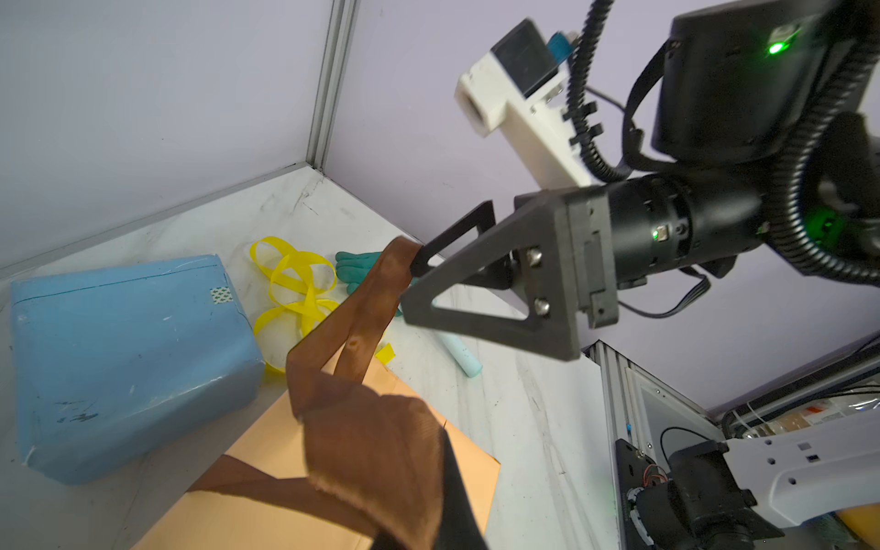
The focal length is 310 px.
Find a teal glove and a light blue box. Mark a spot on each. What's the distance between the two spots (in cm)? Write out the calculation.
Teal glove: at (353, 264), depth ≈ 46.7 cm
Light blue box: at (139, 358), depth ≈ 23.3 cm
Difference across the image ≈ 12.4 cm
Depth difference = 46.7 − 23.3 = 23.4 cm
Straight-line distance = √(difference across the image² + depth difference²) = √(12.4² + 23.4²) = 26.5 cm
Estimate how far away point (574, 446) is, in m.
0.461
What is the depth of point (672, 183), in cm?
16.9
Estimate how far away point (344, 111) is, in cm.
62.8
